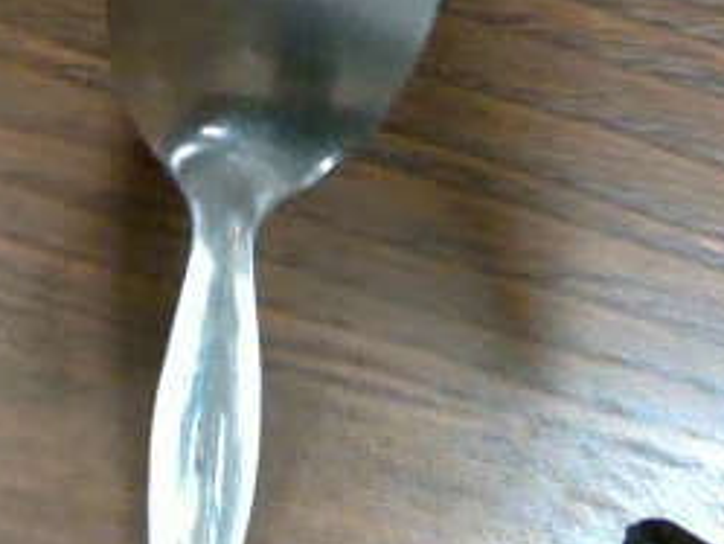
Find the depth of the surface at (702, 80). (Unit: centimetres) Answer: Close to 9.7 centimeters.
Estimate depth: the surface at (481, 126). (Unit: centimetres) Answer: 9.8 centimeters, roughly.
What's the camera depth reading for the surface at (330, 318) in centimetres? Answer: 10.7 centimeters or so.
How much distance separates the camera from the surface at (373, 292) in centimetres? Answer: 10.6 centimeters or so.
